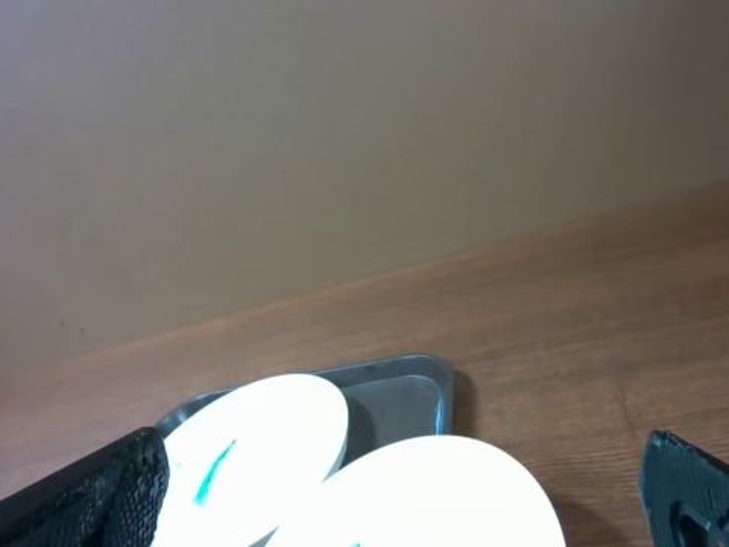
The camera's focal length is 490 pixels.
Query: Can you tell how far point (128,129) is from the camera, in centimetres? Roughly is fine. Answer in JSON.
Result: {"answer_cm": 61}
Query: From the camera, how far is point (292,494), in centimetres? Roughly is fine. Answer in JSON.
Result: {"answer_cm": 35}
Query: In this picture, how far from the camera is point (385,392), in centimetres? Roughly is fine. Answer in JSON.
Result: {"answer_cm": 42}
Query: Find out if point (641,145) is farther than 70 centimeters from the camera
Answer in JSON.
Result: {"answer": false}
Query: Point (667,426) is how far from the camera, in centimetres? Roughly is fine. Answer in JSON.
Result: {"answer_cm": 28}
